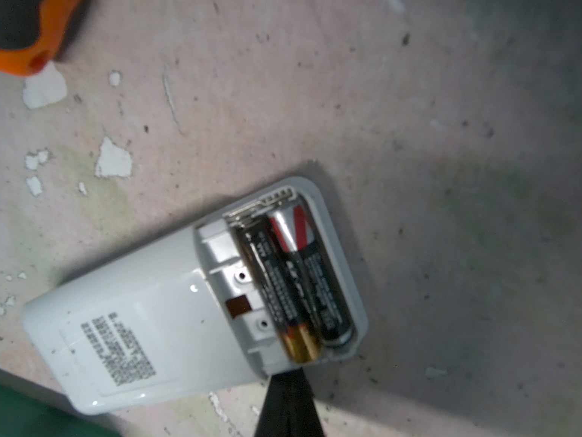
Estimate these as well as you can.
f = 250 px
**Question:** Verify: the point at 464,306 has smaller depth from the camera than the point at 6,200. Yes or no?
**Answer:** yes

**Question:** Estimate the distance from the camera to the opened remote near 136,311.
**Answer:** 8.0 centimetres

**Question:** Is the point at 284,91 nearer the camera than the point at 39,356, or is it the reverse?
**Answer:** the point at 284,91

